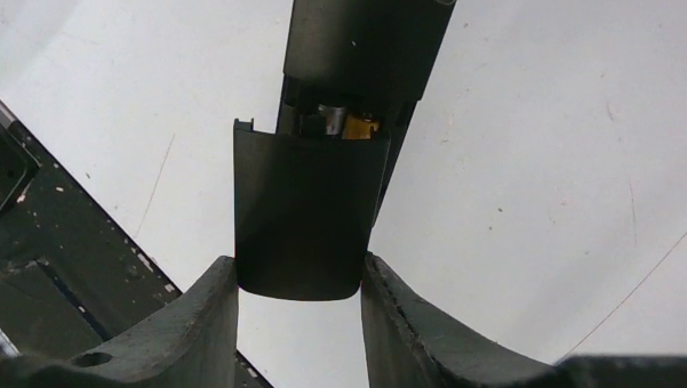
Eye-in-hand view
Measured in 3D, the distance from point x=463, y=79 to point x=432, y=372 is 24.4 centimetres.
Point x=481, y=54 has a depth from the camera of 28.5 centimetres.
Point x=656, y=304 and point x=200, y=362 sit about 26.1 centimetres from each other.
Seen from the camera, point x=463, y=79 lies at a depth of 28.6 centimetres.
